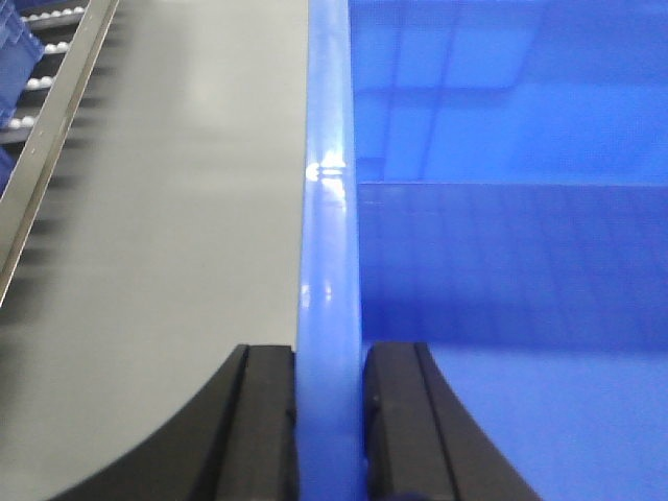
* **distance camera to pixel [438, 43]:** 10 in
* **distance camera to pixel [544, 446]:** 11 in
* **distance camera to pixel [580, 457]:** 10 in
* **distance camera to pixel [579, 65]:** 11 in
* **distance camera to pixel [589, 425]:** 10 in
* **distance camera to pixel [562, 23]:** 10 in
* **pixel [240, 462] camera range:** 3 in
